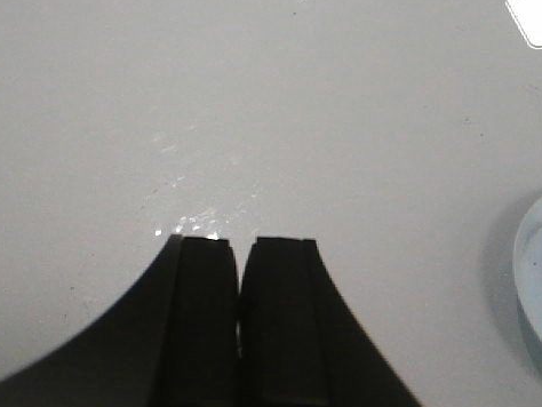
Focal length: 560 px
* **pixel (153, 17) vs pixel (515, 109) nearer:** Pixel (515, 109)
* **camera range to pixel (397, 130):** 48.6 centimeters
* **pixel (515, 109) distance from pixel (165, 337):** 47.9 centimeters
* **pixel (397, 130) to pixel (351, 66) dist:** 8.7 centimeters
